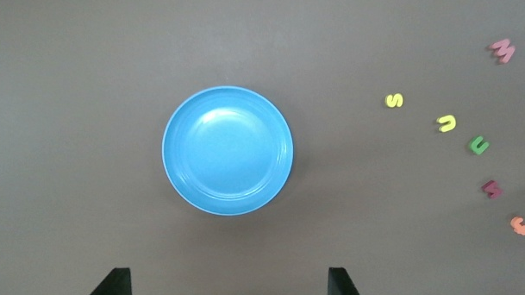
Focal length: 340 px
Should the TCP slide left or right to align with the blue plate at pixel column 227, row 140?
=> left
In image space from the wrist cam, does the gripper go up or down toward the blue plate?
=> up
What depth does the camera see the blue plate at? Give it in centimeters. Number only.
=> 51.9
